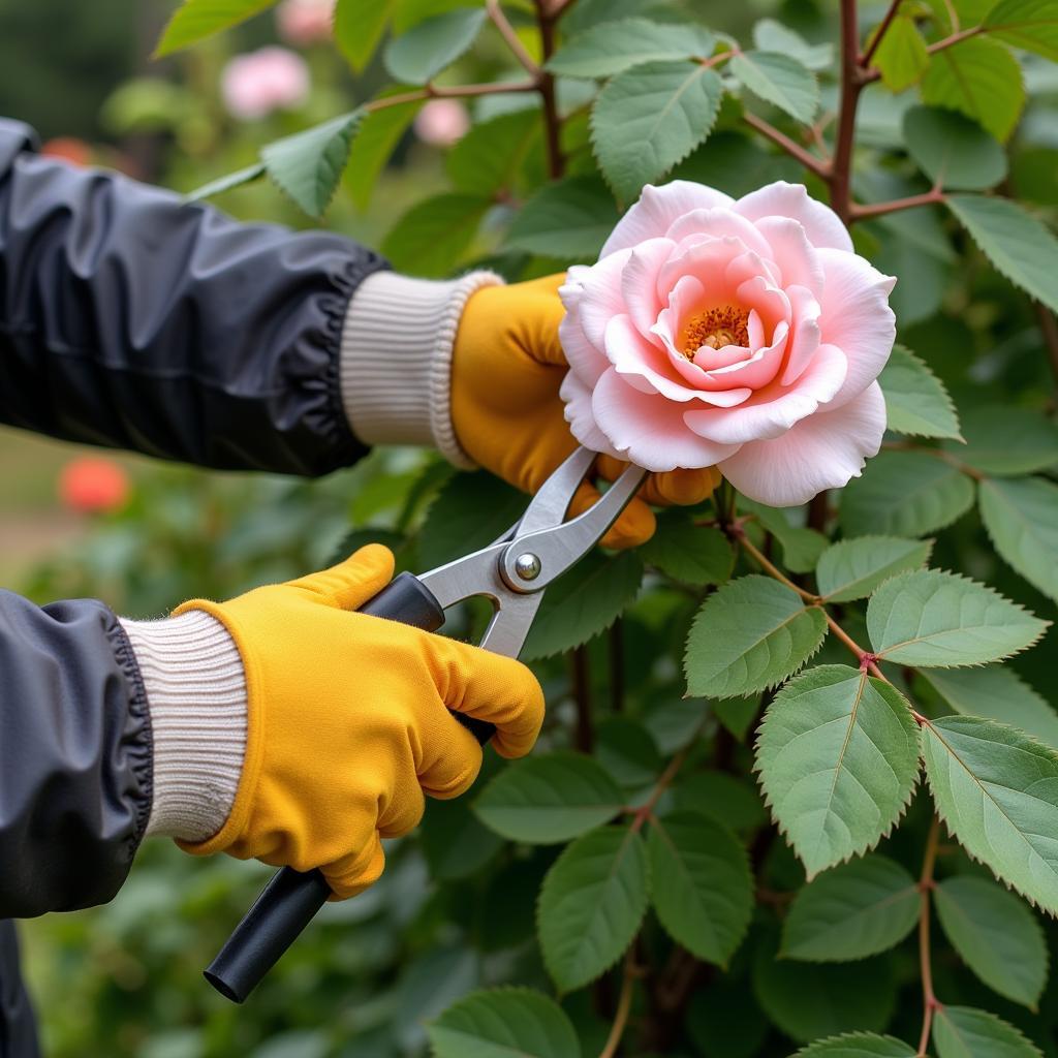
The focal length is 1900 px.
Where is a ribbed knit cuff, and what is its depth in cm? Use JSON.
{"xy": [191, 720], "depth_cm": 63.6}
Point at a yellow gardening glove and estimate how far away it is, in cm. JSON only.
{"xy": [354, 721], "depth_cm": 64.0}
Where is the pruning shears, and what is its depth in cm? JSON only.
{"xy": [425, 609], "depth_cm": 66.7}
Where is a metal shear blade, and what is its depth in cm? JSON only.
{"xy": [533, 552], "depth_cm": 66.5}
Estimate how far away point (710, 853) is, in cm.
71.2
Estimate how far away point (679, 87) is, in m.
0.689
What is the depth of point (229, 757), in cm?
63.4
